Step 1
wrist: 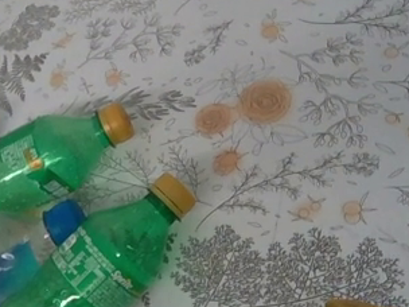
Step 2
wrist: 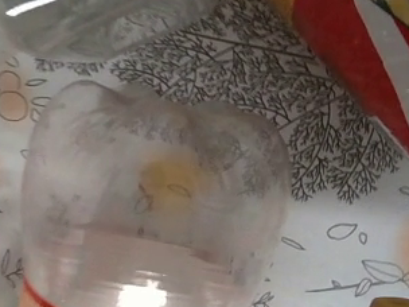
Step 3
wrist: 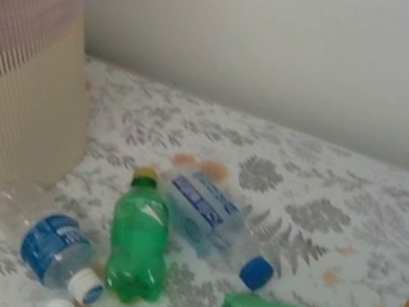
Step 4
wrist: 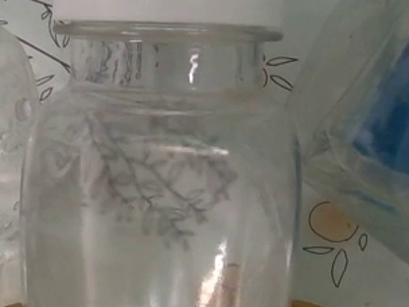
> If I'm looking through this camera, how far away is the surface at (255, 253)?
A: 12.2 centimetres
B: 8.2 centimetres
B: 8.2 centimetres
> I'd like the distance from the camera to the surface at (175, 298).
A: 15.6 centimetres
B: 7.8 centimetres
B: 7.8 centimetres
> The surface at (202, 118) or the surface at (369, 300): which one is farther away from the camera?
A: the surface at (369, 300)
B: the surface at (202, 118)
A: the surface at (369, 300)
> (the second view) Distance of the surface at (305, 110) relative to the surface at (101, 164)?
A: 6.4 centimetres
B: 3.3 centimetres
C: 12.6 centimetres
A: 6.4 centimetres
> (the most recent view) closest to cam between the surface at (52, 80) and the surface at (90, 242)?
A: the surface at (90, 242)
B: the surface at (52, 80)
A: the surface at (90, 242)
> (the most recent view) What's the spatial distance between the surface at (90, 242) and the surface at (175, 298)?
1.5 centimetres
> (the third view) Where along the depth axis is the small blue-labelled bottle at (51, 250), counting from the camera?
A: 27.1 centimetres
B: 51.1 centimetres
B: 51.1 centimetres
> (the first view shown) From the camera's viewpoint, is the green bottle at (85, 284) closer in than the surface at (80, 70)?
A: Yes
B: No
A: Yes
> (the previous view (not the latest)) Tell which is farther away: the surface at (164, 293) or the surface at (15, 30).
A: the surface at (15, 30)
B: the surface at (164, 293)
B: the surface at (164, 293)
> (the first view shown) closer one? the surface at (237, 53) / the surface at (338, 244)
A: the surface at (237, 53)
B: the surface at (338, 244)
B: the surface at (338, 244)
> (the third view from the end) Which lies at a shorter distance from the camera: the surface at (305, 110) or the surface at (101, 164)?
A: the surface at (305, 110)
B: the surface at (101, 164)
B: the surface at (101, 164)
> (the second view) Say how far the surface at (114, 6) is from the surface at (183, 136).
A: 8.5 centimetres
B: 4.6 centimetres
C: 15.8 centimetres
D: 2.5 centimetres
B: 4.6 centimetres
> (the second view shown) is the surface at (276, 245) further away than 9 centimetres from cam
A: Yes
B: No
A: Yes
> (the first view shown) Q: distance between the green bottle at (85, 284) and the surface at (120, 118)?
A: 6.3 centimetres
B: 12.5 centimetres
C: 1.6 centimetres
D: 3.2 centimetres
B: 12.5 centimetres
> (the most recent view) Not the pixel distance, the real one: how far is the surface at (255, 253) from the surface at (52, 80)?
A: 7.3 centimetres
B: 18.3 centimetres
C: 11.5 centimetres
A: 7.3 centimetres
